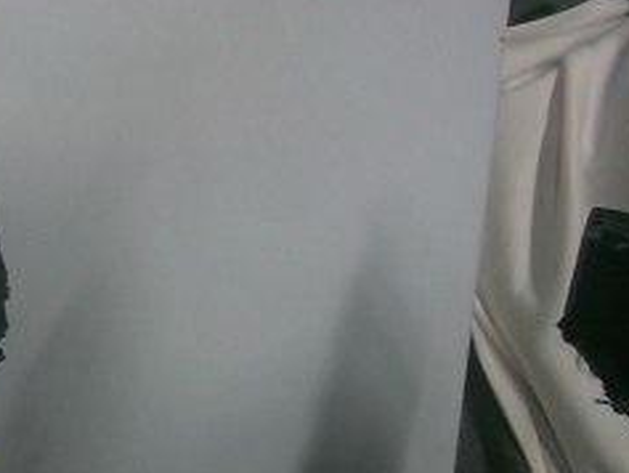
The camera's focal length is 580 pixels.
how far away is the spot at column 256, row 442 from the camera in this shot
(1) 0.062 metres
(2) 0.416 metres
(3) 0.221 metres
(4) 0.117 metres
4

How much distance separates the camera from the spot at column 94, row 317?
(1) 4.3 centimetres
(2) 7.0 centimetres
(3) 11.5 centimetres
3

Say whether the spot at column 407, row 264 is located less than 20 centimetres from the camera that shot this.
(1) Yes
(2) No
1

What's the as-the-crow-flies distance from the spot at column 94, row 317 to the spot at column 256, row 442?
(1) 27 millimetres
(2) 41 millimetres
2

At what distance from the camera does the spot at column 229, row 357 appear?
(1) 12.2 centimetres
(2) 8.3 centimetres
1

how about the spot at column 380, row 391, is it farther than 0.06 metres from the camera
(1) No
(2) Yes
2

